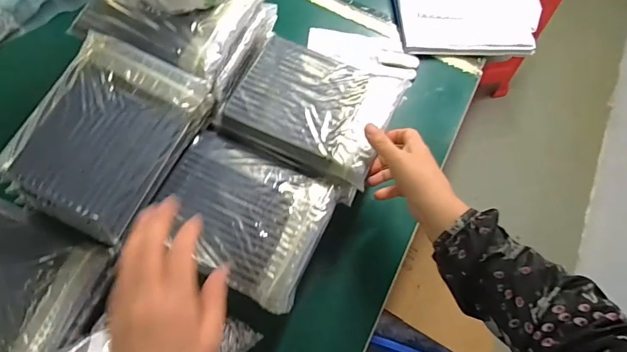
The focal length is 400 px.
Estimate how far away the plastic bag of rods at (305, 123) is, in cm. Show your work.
Edges: (230, 95), (373, 160)
Physical span ≈ 18.6 cm
Span in pixels = sqrt((373 - 230)^2 + (160 - 95)^2) = 157 px
Depth = focal length * physical span / span in pixels = 400 * 18.6 / 157 = 47.4 cm
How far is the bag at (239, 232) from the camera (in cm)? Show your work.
Edges: (162, 186), (312, 254)
Physical span ≈ 17.8 cm
Span in pixels = sqrt((312 - 162)^2 + (254 - 186)^2) = 165 px
Depth = focal length * physical span / span in pixels = 400 * 17.8 / 165 = 43.2 cm
